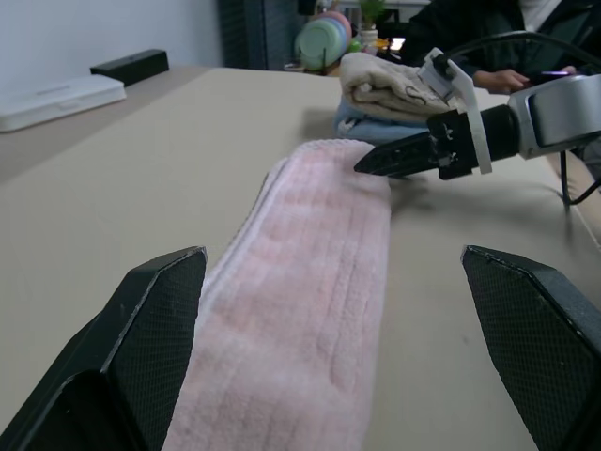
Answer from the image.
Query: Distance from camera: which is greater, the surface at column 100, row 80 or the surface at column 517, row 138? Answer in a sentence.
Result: The more distant is the surface at column 100, row 80.
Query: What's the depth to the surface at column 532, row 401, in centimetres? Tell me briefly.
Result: Close to 7.1 cm.
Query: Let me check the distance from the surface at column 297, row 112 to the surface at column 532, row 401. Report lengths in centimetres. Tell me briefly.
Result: Just about 54.6 cm.
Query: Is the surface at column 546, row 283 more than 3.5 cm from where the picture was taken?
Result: Yes
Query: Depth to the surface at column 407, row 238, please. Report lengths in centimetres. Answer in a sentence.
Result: The camera is 30.8 cm from the surface at column 407, row 238.
